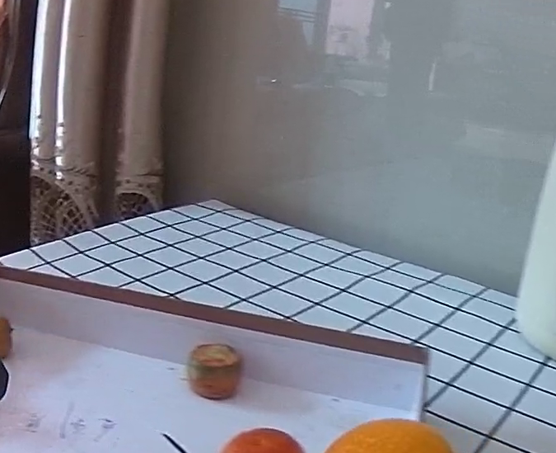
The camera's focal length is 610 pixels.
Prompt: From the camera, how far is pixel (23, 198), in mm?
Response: 898 millimetres

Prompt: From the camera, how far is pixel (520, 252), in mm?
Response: 579 millimetres

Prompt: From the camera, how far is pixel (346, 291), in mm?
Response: 553 millimetres

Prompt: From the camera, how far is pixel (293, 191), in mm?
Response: 750 millimetres

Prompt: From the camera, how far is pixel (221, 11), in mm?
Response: 784 millimetres

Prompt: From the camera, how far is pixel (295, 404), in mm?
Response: 370 millimetres

